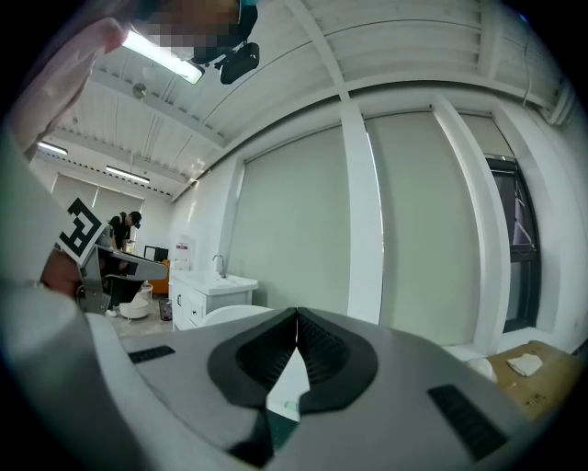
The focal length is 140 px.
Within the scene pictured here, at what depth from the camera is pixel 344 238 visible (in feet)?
3.546

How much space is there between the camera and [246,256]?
1.607 metres

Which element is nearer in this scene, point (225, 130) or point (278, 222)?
point (278, 222)

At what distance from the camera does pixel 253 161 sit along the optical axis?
1966mm

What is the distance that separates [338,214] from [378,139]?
0.870 metres

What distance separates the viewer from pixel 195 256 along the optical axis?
81.04 inches

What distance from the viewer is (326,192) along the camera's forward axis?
4.054ft

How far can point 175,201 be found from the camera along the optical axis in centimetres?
393.5

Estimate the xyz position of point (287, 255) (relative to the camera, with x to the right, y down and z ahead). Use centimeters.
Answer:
(-8.7, 16.6, 132.5)

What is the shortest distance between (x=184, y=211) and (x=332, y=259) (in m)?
3.743

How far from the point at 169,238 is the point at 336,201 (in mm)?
4858

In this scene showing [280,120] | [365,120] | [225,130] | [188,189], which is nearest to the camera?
[365,120]

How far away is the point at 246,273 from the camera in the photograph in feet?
5.100

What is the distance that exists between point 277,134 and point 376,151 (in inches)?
49.30

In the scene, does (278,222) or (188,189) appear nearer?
(278,222)

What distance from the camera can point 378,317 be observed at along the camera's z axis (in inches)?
28.63

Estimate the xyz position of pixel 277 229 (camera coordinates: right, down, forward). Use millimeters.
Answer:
(-201, -88, 1446)
